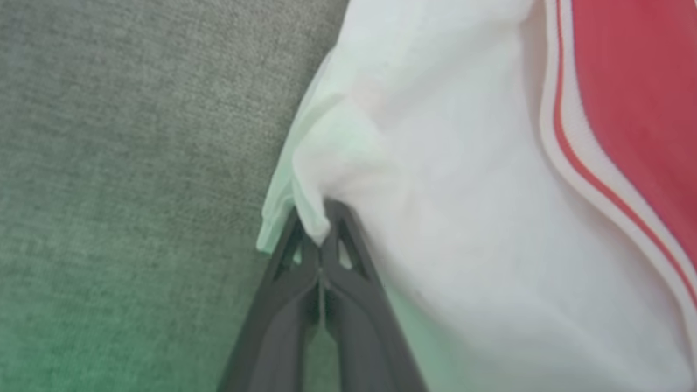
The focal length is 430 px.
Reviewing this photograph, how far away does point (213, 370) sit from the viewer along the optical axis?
9.1 cm

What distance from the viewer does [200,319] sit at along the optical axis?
3.52 inches

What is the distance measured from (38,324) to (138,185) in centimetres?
3.1

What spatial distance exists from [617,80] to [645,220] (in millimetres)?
41

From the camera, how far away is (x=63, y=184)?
79 mm

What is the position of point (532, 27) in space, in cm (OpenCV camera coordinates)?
(5.0, -4.6, 11.3)

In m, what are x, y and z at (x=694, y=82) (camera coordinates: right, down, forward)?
(0.121, -0.039, 0.147)

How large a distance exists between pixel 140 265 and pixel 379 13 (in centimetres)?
7.6

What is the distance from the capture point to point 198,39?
0.09 metres

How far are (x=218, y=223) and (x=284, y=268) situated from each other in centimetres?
2.0

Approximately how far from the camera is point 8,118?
0.247ft

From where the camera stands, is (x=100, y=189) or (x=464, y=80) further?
(x=464, y=80)

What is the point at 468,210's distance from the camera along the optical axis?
0.11 metres

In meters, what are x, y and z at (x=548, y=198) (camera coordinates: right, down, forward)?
(0.052, 0.000, 0.115)

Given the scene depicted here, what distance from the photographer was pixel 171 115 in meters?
0.09

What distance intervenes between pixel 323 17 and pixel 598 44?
8.3 centimetres

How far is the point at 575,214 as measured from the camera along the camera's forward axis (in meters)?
0.12

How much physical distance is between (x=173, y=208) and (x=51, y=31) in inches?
1.68

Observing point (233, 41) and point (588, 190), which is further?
point (588, 190)

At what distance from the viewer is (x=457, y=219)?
0.10 metres
